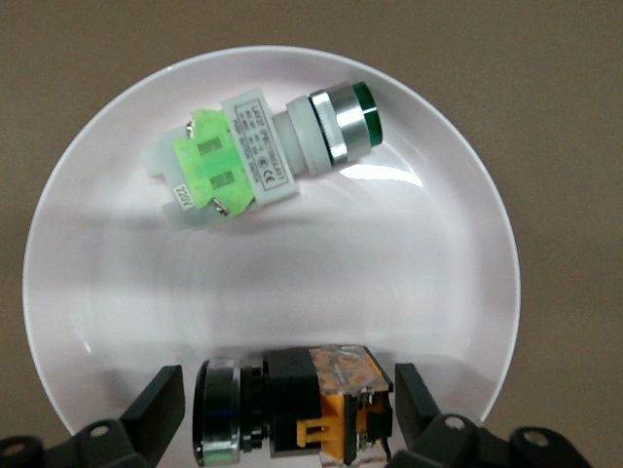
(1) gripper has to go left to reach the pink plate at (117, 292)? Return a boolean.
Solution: true
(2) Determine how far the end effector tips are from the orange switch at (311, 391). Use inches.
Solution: 1.5 in
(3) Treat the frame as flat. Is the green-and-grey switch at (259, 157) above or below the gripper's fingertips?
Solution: above
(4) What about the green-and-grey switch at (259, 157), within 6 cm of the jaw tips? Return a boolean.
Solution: false
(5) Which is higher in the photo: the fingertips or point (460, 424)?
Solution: the fingertips
